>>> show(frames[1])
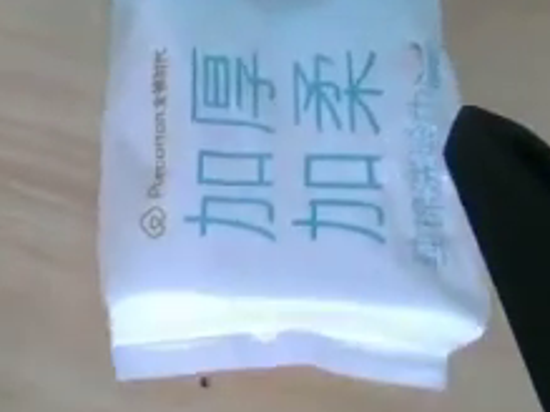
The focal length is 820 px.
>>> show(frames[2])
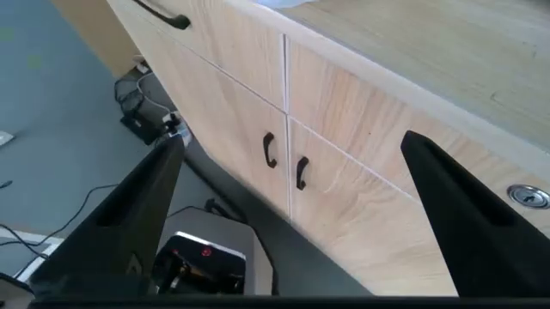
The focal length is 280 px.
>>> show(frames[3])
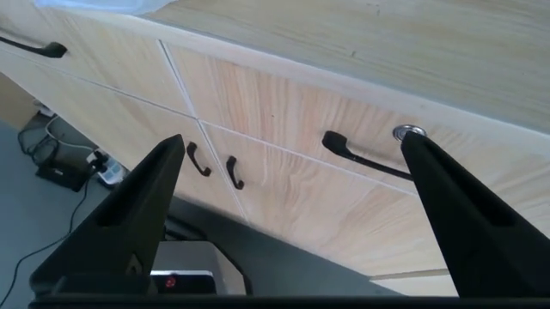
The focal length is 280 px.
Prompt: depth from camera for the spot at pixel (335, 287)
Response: Approximately 38.3 inches

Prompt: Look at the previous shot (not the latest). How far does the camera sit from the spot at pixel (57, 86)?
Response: Approximately 52.0 inches

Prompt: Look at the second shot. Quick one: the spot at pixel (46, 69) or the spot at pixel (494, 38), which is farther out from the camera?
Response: The spot at pixel (46, 69)

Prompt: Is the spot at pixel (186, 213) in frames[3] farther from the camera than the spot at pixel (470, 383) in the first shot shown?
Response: Yes

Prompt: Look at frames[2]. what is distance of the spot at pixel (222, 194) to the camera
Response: Approximately 42.4 inches

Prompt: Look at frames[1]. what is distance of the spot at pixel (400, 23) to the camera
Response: Approximately 9.7 inches

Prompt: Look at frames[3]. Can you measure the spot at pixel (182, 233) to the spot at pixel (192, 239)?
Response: Approximately 1.7 inches

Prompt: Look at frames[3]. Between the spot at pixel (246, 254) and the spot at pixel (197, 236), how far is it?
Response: Approximately 7.5 inches

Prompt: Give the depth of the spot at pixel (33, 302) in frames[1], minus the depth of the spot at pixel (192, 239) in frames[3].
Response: -29.9 inches

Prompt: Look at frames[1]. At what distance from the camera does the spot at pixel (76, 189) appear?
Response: Approximately 10.5 inches

